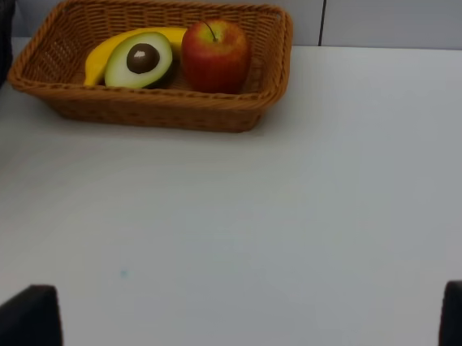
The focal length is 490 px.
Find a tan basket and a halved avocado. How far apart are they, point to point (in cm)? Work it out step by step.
Tan basket: at (47, 71), depth ≈ 58.9 cm
Halved avocado: at (141, 60), depth ≈ 57.0 cm
Offset across the image ≈ 11.4 cm
Depth offset = 58.9 − 57.0 = 1.9 cm
Total distance = √(offset across the image² + depth offset²) = √(11.4² + 1.9²) = 11.6 cm
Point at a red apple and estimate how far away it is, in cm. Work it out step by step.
Pixel: (215, 45)
Edges: (182, 56), (250, 56)
Size in the image = 250 − 182 = 68 px
Physical size ≈ 7.7 cm
Distance from the camera = focal length × physical size / size in the image = 490 × 7.7 / 68 = 55.5 cm
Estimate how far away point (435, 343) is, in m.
0.409
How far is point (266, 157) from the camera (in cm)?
54.8
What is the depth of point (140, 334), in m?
0.407
